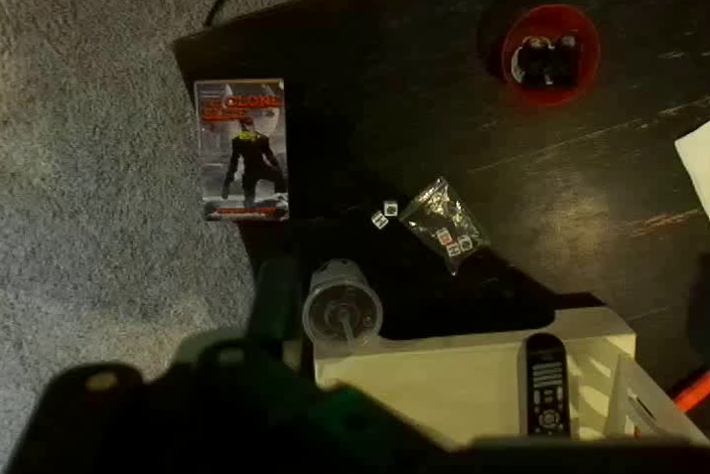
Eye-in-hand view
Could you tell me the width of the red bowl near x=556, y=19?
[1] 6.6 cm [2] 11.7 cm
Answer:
[2] 11.7 cm
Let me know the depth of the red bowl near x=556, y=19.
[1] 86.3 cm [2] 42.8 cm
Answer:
[1] 86.3 cm
